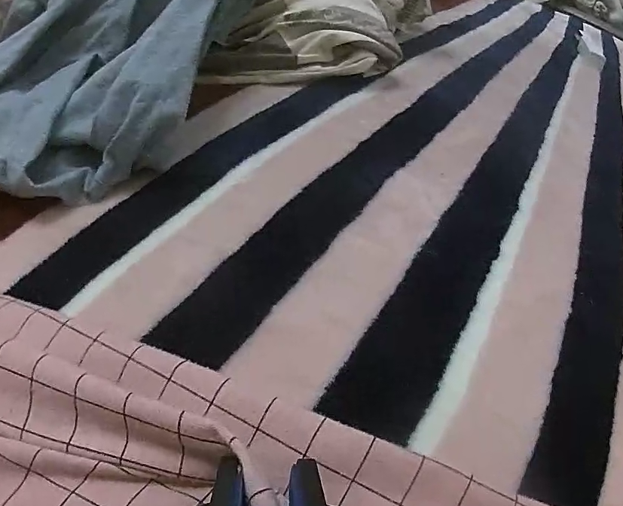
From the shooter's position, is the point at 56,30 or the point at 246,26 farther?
the point at 246,26

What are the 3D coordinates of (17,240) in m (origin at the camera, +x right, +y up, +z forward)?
(-0.139, 0.013, 0.192)

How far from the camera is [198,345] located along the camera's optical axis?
6.15 inches

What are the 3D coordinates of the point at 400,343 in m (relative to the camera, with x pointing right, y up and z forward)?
(0.032, -0.032, 0.164)

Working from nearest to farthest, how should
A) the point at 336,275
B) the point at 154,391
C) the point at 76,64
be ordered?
the point at 154,391
the point at 336,275
the point at 76,64

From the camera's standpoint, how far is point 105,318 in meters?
0.162

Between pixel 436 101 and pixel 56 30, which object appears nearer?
pixel 56 30

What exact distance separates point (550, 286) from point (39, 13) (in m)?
0.422

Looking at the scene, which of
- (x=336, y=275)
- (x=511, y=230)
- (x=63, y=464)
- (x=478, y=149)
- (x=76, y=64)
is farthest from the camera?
(x=478, y=149)

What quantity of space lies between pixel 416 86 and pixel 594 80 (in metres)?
0.320

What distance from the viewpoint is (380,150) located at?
0.882ft

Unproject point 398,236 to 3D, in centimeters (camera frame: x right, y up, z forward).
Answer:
(4.0, 0.8, 21.0)

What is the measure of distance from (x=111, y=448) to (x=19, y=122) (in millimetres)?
197

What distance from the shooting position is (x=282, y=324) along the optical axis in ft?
0.545

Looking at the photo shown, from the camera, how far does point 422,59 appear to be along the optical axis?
1.364 feet

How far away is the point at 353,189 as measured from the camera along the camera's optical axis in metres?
0.234

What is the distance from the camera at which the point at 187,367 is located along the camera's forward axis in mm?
139

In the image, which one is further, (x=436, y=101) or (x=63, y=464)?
(x=436, y=101)

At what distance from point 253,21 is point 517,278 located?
0.272 m

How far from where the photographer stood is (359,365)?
0.155 meters

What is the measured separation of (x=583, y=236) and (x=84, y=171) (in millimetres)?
268

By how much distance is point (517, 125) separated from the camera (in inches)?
13.09

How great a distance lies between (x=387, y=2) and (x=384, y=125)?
15.5 centimetres
